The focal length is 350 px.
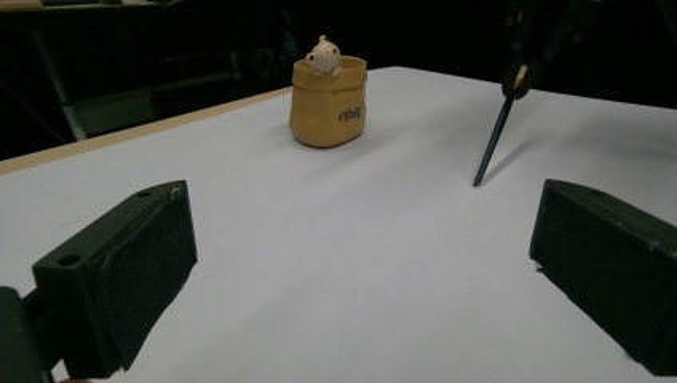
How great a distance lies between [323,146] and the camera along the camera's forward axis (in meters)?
0.357

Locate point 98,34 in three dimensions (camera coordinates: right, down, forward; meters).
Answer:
(-1.056, -0.692, 1.509)

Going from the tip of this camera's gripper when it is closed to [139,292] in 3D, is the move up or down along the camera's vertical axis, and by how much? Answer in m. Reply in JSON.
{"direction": "down", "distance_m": 0.019}

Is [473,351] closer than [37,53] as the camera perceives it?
Yes

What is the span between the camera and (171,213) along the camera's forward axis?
8.2cm

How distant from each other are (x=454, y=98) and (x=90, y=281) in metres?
0.524

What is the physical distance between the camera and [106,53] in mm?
1554

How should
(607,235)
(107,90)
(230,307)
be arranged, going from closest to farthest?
(607,235) → (230,307) → (107,90)

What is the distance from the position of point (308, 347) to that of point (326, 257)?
6.4cm

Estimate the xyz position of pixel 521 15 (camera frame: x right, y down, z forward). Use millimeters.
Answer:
(162, -157, 306)

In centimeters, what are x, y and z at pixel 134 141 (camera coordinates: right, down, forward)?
(-22.8, -5.7, 38.5)

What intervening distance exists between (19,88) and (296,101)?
1613 millimetres

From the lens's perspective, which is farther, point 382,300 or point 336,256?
point 336,256

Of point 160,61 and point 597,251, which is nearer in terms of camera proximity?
point 597,251

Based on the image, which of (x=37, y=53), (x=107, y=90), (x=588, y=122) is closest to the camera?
(x=588, y=122)

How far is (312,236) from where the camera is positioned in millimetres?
239

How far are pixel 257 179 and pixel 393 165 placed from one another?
126mm

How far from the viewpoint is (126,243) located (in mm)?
66

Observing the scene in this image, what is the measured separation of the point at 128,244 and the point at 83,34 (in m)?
1.891

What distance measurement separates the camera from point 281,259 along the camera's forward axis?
22.0 cm

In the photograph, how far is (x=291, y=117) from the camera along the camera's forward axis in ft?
1.205

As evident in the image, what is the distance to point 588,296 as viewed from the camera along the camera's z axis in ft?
0.253

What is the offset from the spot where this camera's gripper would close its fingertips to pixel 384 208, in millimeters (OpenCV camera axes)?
(25, 11, 157)

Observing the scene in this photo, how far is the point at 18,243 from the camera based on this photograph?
0.235 metres

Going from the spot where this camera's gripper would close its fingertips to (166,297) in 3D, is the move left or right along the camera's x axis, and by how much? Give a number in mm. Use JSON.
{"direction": "left", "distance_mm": 50}

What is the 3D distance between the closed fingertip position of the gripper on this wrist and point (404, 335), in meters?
0.095

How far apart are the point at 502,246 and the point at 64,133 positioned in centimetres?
178.1
